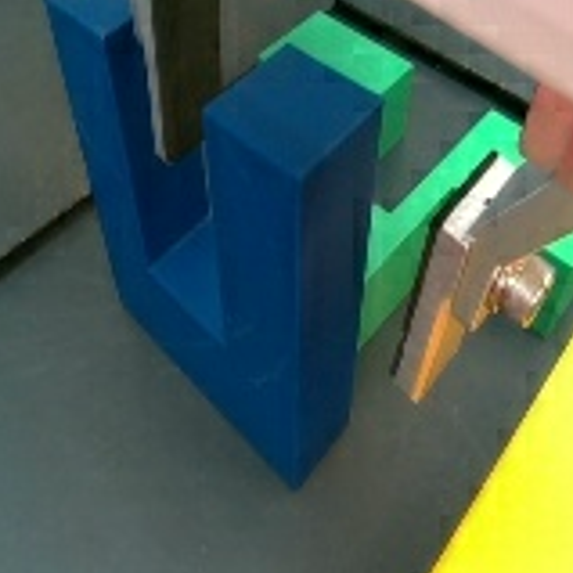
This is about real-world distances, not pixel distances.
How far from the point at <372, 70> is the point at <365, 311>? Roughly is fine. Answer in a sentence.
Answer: A straight line from the point at <365, 311> to the point at <372, 70> would be 103 mm long.
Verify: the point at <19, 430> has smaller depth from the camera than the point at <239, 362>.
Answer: no
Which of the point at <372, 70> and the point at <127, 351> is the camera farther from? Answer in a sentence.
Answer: Comparing the point at <372, 70> with the point at <127, 351>, the object at greater depth is the point at <372, 70>.
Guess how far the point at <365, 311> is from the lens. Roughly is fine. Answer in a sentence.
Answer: From the viewpoint of this photo, the point at <365, 311> is 212 mm away.
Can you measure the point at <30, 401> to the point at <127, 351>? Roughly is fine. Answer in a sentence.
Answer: The direct distance between the point at <30, 401> and the point at <127, 351> works out to 40 mm.
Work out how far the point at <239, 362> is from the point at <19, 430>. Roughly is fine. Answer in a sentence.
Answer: The straight-line distance between the point at <239, 362> and the point at <19, 430> is 92 mm.
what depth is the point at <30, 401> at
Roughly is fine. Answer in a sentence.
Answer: The point at <30, 401> lies at roughly 210 mm from the camera.
